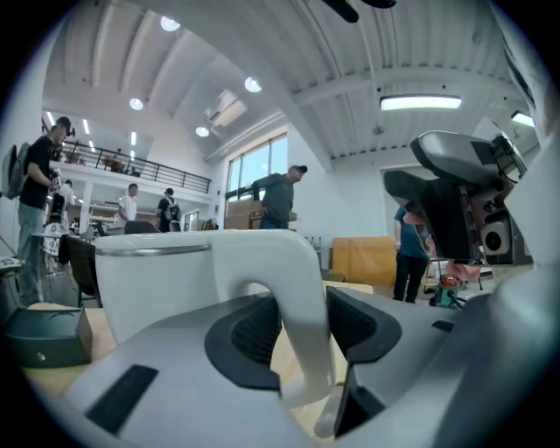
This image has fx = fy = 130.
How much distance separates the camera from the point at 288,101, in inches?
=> 51 inches from the camera.
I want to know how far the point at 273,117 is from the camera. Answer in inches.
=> About 142 inches from the camera.
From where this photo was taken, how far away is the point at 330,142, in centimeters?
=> Depth: 239 centimeters.
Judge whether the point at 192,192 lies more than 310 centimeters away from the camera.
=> yes
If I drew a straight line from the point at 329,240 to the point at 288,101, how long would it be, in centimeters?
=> I get 281 centimeters.
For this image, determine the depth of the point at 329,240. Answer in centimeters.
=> About 307 centimeters from the camera.
